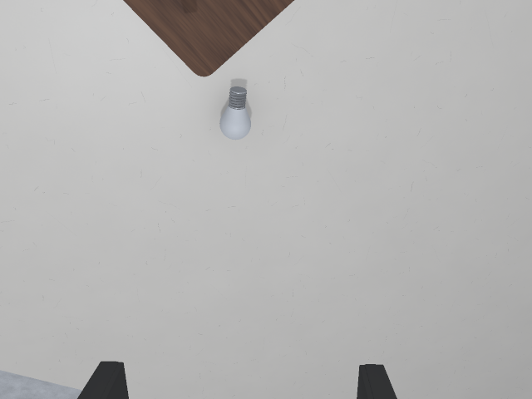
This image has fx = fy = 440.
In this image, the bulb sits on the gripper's left.
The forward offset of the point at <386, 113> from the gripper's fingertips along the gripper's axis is 253 millimeters.
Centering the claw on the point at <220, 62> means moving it 29 millimeters to the left and 74 millimeters up.
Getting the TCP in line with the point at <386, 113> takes 95 millimeters to the right and 35 millimeters up.
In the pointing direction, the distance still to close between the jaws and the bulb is 207 millimeters.
